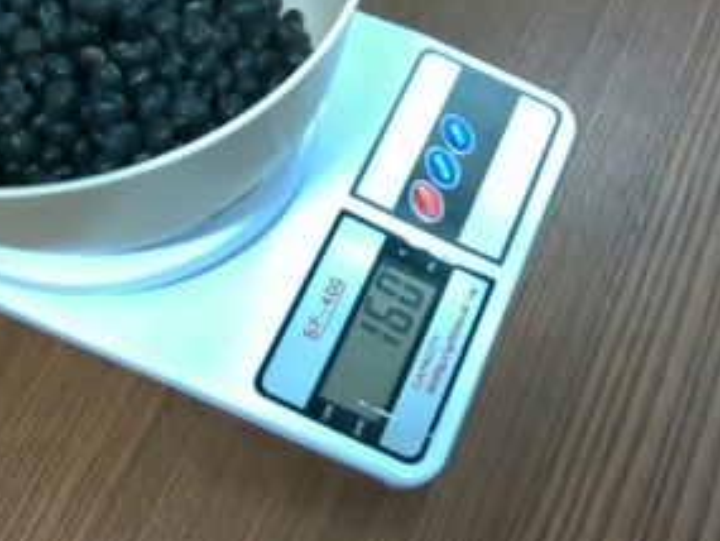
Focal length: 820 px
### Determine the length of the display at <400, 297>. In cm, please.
5.0cm

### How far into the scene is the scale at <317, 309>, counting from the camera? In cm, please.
25.7cm

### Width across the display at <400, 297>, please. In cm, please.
2.1cm

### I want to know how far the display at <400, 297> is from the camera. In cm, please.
26.3cm

